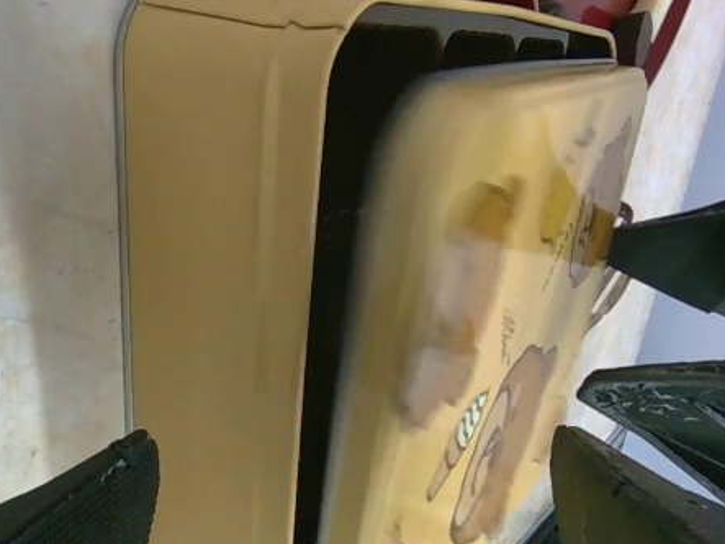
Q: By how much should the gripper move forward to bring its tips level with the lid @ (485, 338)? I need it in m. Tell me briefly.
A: Still 0.041 meters.
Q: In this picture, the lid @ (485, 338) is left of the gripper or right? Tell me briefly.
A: I'm going with right.
